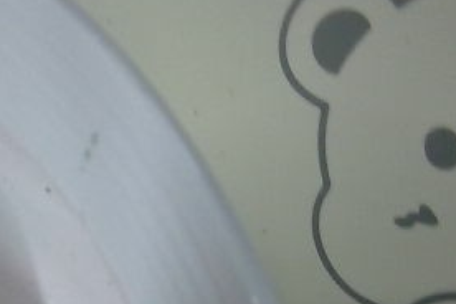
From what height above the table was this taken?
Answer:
It's 7.8 in up.
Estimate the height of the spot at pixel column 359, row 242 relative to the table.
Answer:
It's 0.0 in up.
